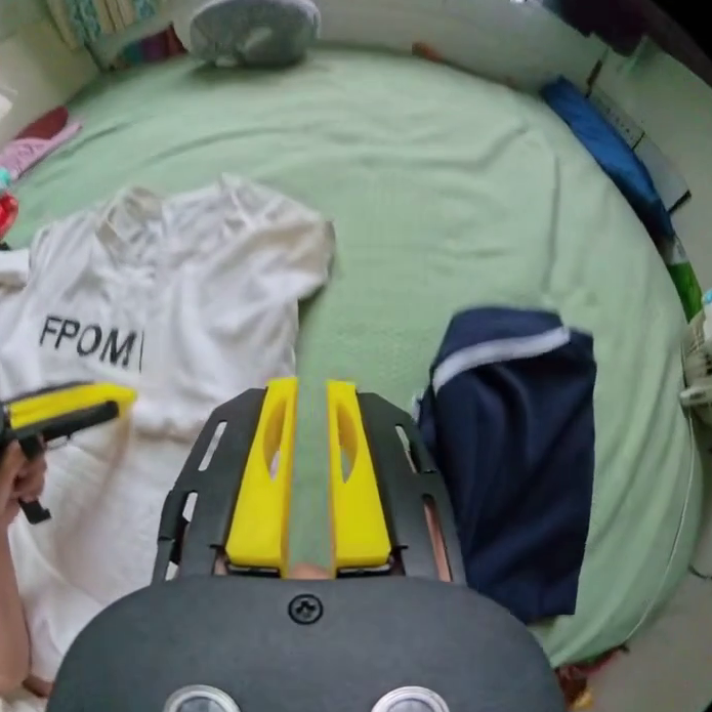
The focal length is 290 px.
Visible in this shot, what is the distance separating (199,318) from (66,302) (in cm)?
23.5

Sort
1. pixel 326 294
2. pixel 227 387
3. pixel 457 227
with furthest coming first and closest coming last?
pixel 457 227 → pixel 326 294 → pixel 227 387

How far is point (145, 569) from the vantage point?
18.4 centimetres

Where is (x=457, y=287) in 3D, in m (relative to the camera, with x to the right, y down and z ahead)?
(0.115, -0.078, 0.314)

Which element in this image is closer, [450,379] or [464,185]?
[450,379]

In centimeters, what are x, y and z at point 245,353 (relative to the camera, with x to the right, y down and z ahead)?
(-10.7, -0.4, 26.5)

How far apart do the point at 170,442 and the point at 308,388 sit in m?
0.149

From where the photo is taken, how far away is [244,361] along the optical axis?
262 millimetres

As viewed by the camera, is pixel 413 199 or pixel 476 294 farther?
pixel 413 199

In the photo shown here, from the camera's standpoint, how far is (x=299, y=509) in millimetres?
223

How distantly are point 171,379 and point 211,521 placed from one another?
9.86 inches

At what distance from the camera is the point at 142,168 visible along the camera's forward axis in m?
0.363

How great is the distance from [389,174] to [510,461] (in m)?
0.394

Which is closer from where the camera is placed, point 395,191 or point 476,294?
point 476,294

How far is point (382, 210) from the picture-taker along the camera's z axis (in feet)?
1.138

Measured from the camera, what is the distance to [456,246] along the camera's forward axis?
33.9 centimetres

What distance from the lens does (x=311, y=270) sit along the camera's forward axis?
0.293 meters

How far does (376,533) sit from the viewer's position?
2.38 inches

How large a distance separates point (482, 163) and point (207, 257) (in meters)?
0.485

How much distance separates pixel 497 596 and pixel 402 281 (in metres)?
0.328

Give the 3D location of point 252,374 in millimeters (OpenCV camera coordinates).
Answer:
(-97, 16, 257)

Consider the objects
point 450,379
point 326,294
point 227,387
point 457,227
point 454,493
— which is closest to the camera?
point 454,493

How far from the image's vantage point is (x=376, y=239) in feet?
1.066
